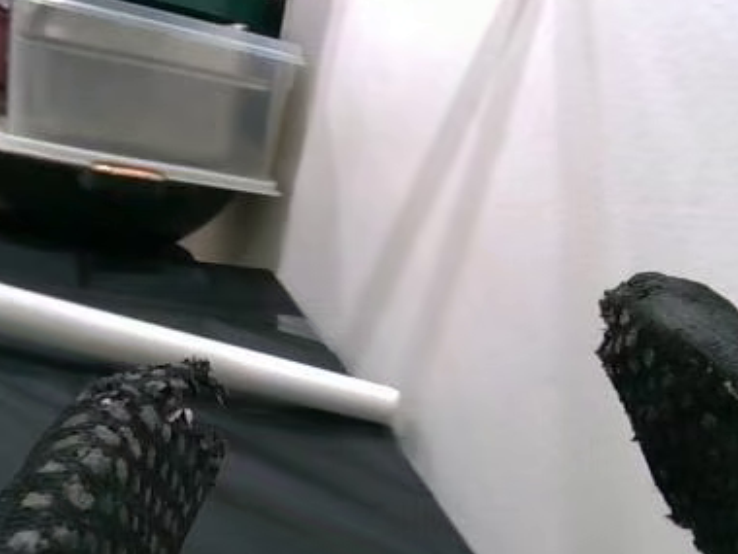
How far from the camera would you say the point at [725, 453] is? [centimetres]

Roughly 7.5 centimetres.

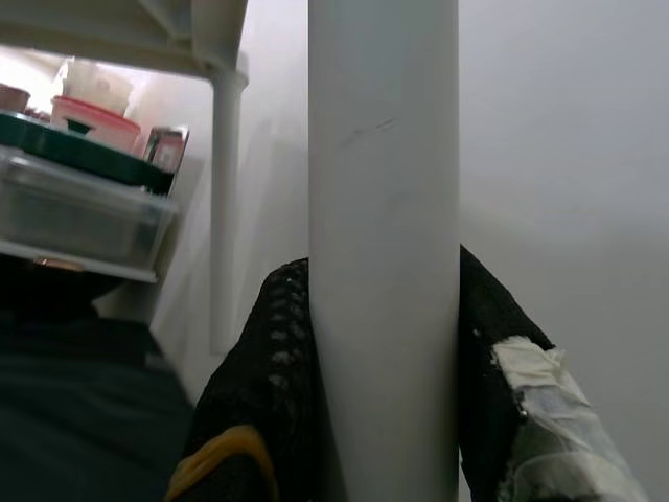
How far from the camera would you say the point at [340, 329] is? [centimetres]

Roughly 7.0 centimetres.

